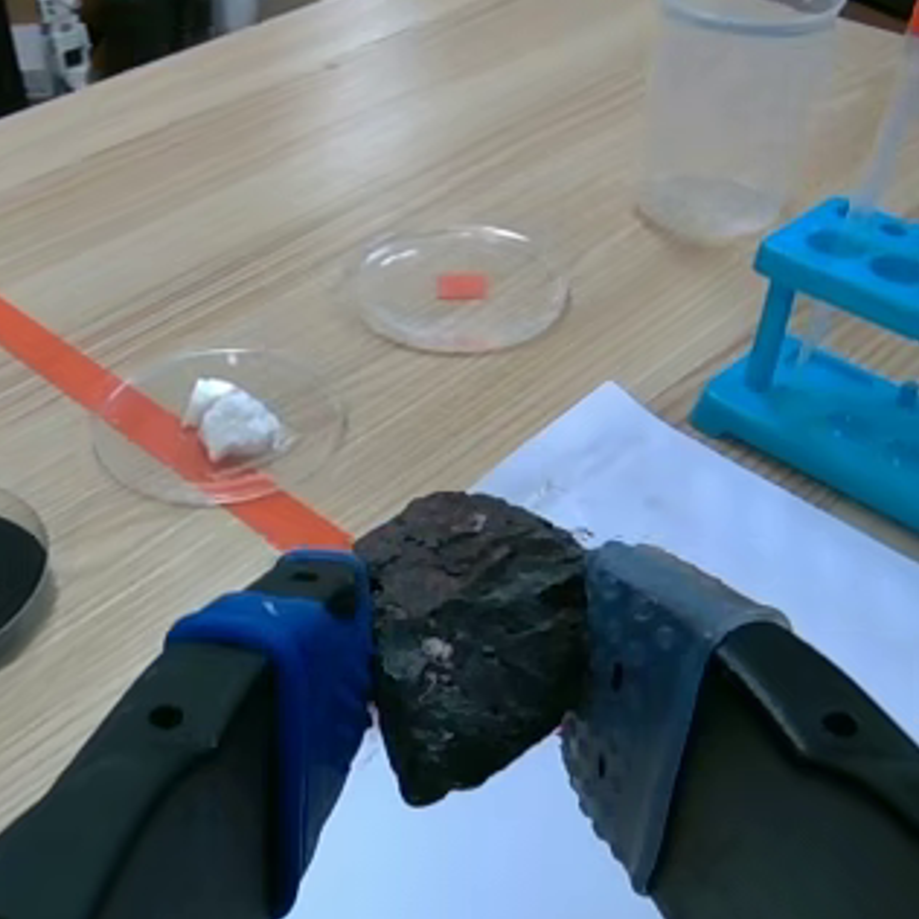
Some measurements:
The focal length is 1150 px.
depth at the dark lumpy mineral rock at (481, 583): 13.1 cm
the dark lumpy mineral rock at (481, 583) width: 2.4 cm
